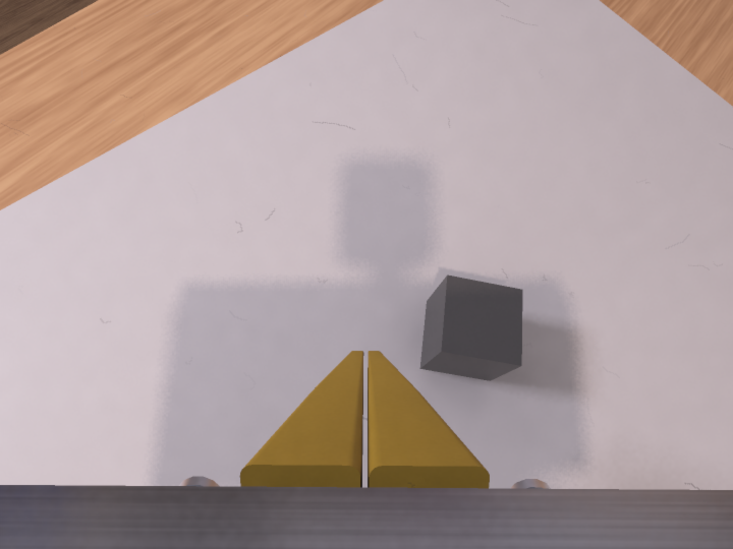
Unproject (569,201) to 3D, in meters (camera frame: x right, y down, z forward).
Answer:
(0.101, -0.036, 0.244)

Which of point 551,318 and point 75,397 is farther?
point 551,318

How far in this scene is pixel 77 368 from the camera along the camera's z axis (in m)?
0.180

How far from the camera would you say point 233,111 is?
234mm

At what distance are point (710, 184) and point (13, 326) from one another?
33.1 cm

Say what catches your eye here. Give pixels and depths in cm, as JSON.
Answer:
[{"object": "block", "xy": [472, 329], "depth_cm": 17.7}]

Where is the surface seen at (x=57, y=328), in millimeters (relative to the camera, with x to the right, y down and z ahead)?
(-116, 20, 184)

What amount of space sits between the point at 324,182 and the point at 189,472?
13.1 centimetres

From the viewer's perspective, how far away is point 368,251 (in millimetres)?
216

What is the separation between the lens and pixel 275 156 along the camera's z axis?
0.228m

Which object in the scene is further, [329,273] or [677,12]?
[677,12]

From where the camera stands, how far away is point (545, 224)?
236 millimetres

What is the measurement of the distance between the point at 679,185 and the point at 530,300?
11.6 centimetres

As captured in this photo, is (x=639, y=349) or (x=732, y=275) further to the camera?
(x=732, y=275)

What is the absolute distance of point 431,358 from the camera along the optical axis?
185 mm

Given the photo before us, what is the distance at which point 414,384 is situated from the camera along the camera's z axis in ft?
0.646

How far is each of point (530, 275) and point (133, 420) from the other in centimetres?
17.4

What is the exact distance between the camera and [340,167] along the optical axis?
9.09 inches
